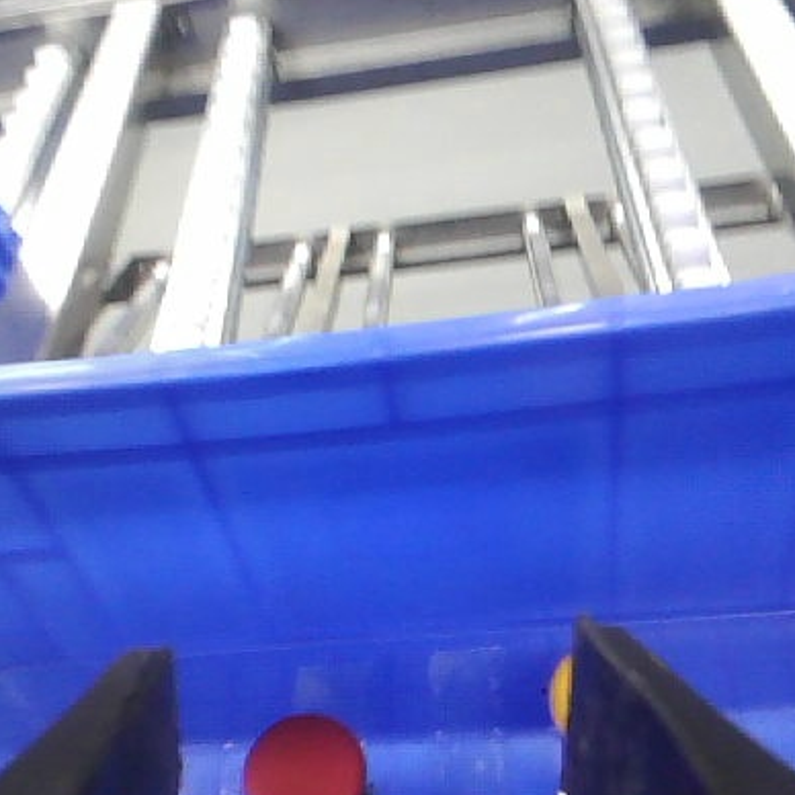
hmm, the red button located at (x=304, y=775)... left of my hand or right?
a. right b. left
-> b. left
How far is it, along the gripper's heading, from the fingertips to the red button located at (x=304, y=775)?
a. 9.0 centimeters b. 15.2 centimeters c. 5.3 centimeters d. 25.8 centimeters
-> b. 15.2 centimeters
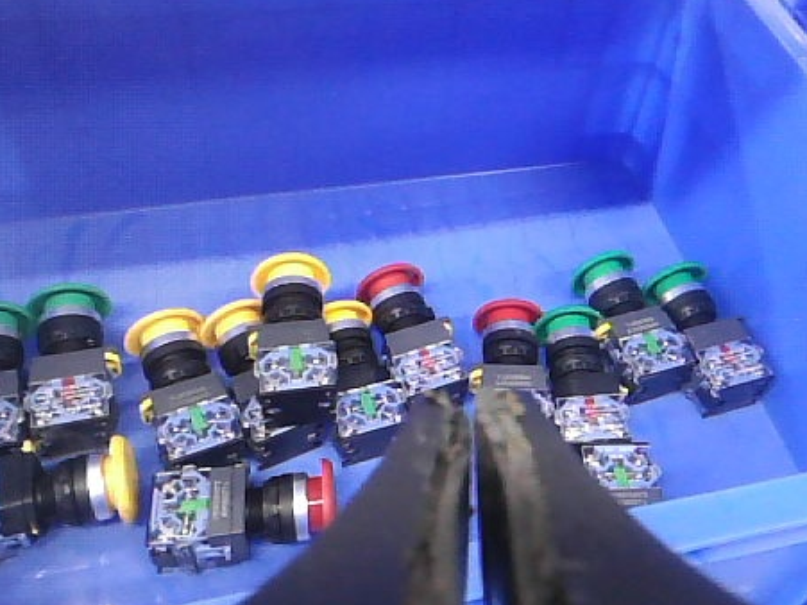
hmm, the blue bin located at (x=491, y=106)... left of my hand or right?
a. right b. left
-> a. right
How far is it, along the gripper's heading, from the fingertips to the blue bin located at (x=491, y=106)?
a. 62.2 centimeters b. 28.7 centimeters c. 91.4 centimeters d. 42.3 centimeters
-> d. 42.3 centimeters
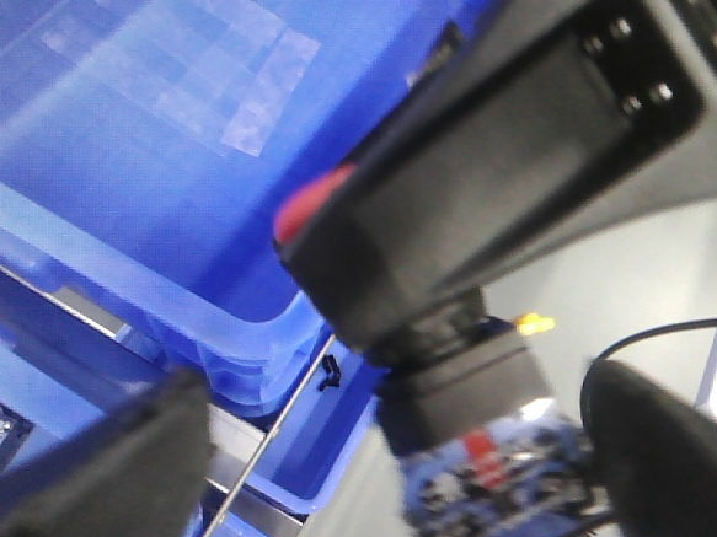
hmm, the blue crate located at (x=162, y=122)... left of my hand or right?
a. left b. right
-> a. left
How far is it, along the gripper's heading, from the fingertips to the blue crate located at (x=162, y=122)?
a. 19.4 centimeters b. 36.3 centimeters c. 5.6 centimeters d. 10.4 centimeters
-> b. 36.3 centimeters
